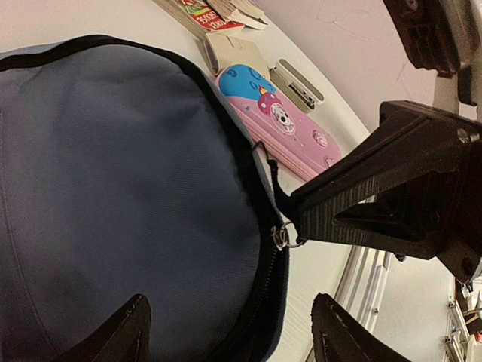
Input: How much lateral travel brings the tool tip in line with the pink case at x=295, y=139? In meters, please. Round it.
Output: 0.08 m right.
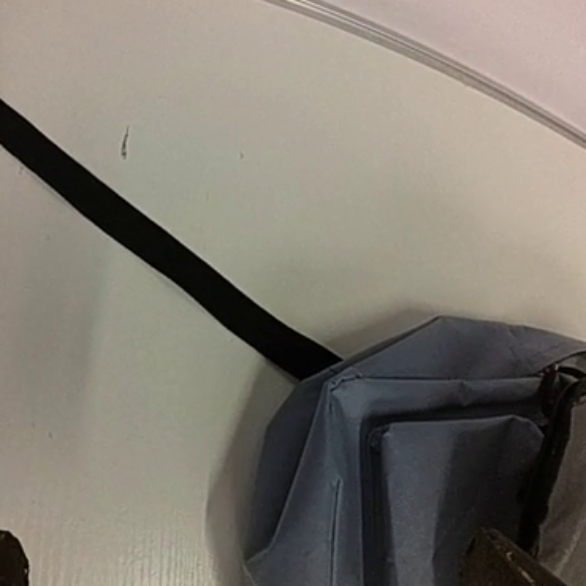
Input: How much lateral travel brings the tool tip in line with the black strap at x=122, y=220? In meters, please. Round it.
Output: 0.08 m left.
